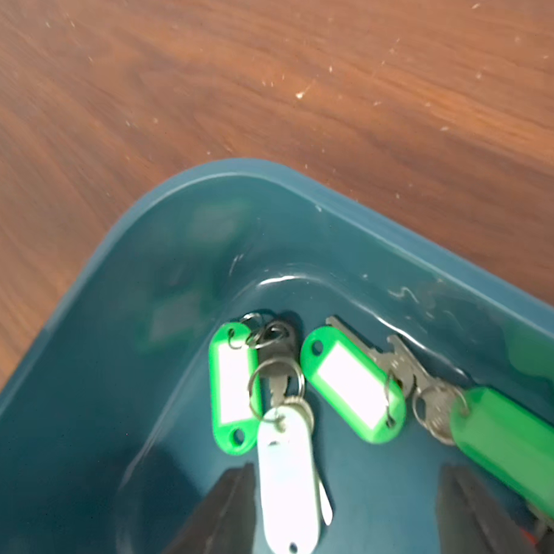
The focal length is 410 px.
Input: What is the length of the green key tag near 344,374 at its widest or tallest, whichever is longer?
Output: roughly 1.9 inches
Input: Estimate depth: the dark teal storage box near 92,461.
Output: roughly 6.0 inches
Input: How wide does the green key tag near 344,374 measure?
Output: roughly 0.9 inches
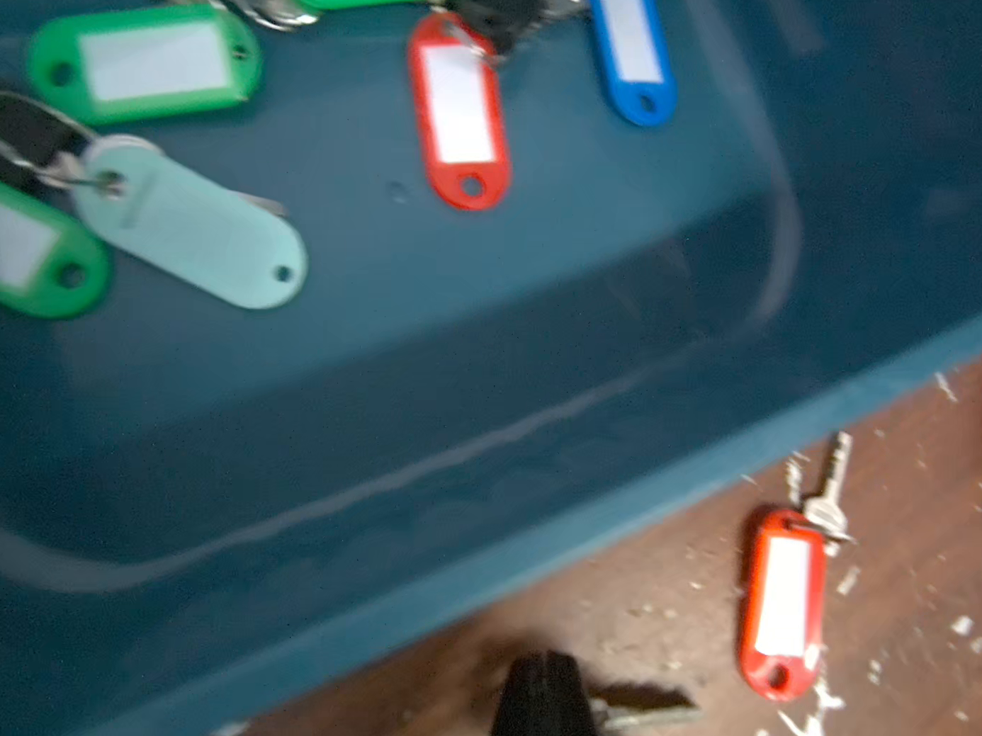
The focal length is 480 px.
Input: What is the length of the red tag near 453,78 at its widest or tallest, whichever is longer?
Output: roughly 2.0 inches
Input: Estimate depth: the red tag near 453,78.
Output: roughly 5.0 inches
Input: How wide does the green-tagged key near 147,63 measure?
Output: roughly 0.9 inches
